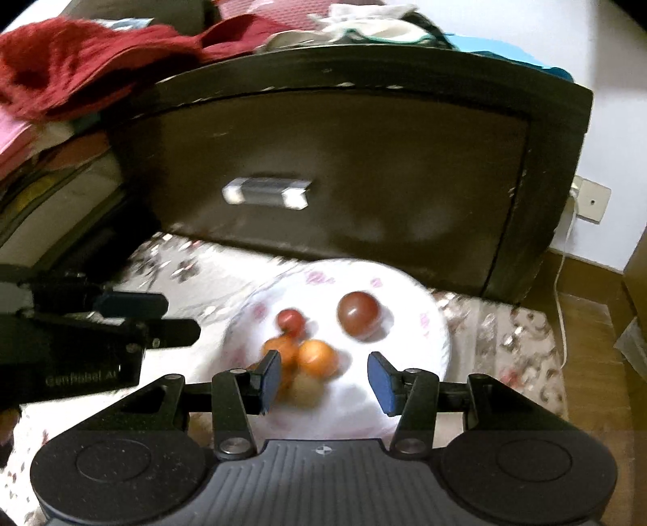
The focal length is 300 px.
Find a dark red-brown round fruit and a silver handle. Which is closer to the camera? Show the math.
Dark red-brown round fruit: at (359, 314), depth ~ 22.9 cm
Silver handle: at (267, 193), depth ~ 26.8 cm
Compare the depths: 22.9 < 26.8
Closer to the camera: dark red-brown round fruit
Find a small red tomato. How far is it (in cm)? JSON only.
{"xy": [290, 320], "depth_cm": 24.6}
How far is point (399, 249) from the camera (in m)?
0.279
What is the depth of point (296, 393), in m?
0.206
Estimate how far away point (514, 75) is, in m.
0.132
